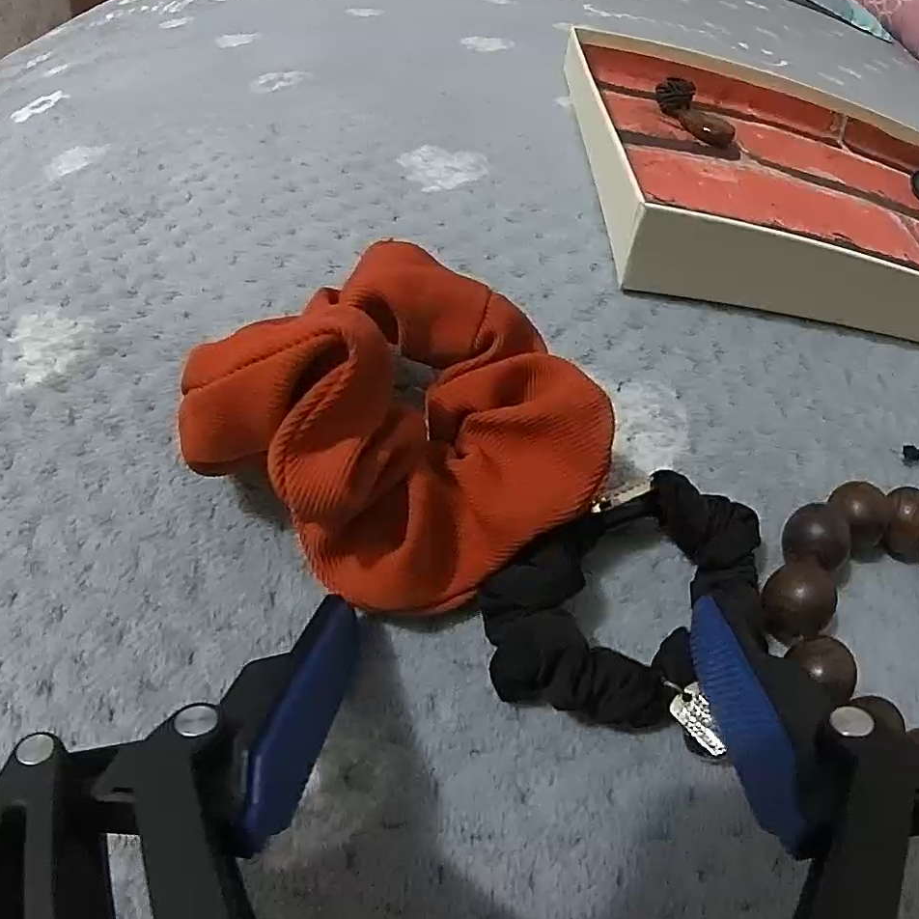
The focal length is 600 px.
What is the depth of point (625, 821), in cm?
10.3
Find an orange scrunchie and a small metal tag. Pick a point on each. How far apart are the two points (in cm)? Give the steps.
Orange scrunchie: at (405, 520), depth: about 11.7 cm
Small metal tag: at (690, 708), depth: about 11.2 cm
Difference across the image: about 7.0 cm
Depth difference = 11.7 - 11.2 = 0.5 cm
Distance = sqrt(difference across the image^2 + depth difference^2) = sqrt(7.0^2 + 0.5^2) = 7.0 cm
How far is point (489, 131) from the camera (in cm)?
26.3
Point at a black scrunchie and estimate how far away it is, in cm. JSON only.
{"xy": [545, 659], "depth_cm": 10.9}
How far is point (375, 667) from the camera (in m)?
0.12
